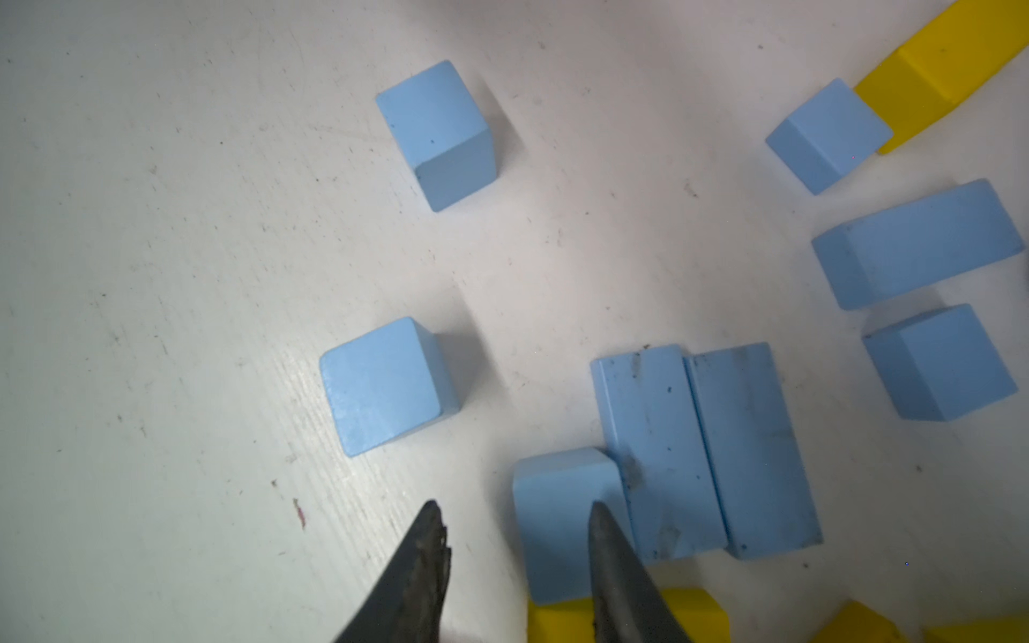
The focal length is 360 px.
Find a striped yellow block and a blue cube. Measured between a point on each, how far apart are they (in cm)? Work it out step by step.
Striped yellow block: pixel (930, 74), depth ≈ 12.9 cm
Blue cube: pixel (434, 117), depth ≈ 12.3 cm
Difference across the image ≈ 17.8 cm
Depth difference = 12.9 - 12.3 = 0.6 cm
Distance = √(difference across the image² + depth difference²) = √(17.8² + 0.6²) = 17.8 cm
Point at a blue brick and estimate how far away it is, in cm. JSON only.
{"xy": [641, 384], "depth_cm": 12.3}
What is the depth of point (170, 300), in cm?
14.1
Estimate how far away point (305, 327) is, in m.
0.14
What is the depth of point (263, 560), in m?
0.12
